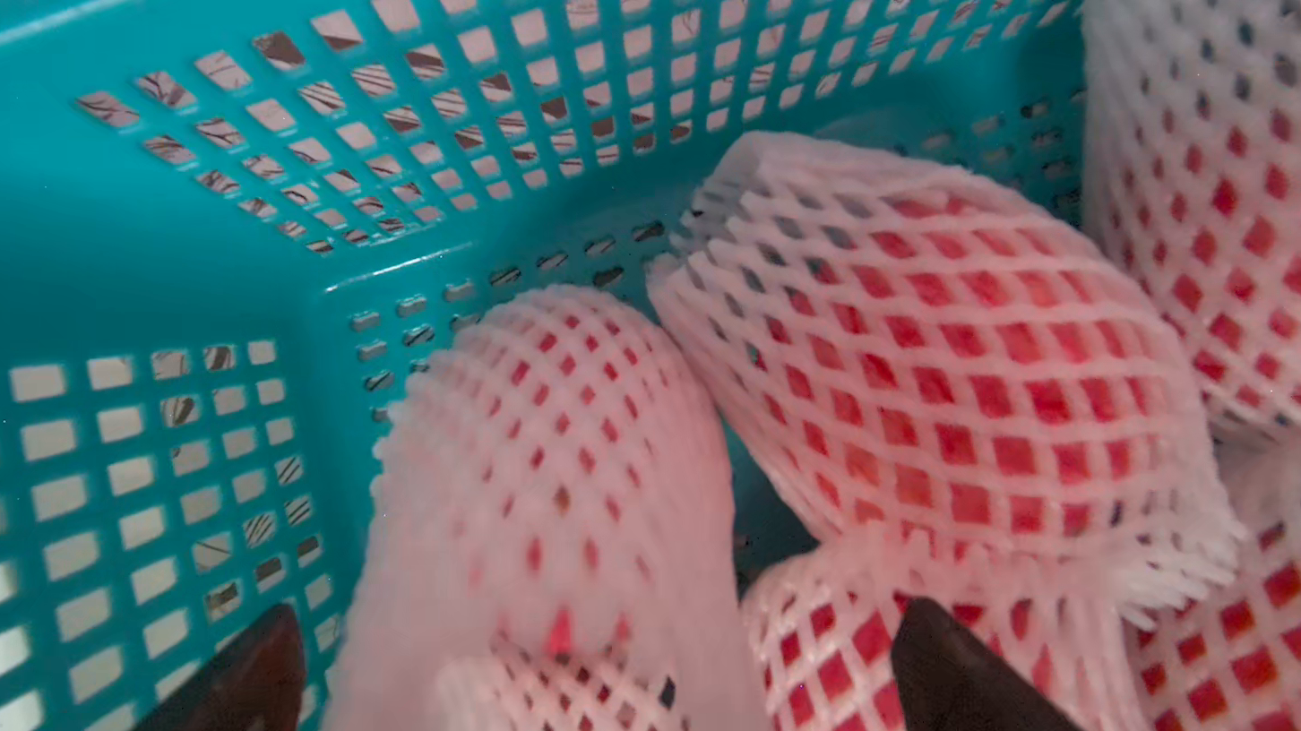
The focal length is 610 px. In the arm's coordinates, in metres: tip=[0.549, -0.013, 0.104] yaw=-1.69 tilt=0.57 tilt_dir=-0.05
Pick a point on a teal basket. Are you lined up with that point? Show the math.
Teal basket: at (160, 172)
Spot straight below the gripper: (602, 627)
Gap right in the image ≈ -0.090 m
Gap up in the image ≈ 0.076 m
Image right, in the arm's axes = (cos(yaw), sin(yaw)) = (cos(-1.69), sin(-1.69)) = (-0.119, -0.993)
Image up, in the arm's axes = (-sin(yaw), cos(yaw)) = (0.993, -0.119)
Move = gap right × image right + gap up × image up = -0.090 × (-0.119, -0.993) + 0.076 × (0.993, -0.119) = (0.086, 0.080) m
New position = tip + move = (0.549, -0.013) + (0.086, 0.080) = (0.635, 0.067) m
Length of the move = √(0.086² + 0.080²) = 0.117 m
Lined up (within 0.02 m)? 0.117 ≥ 0.02, so no
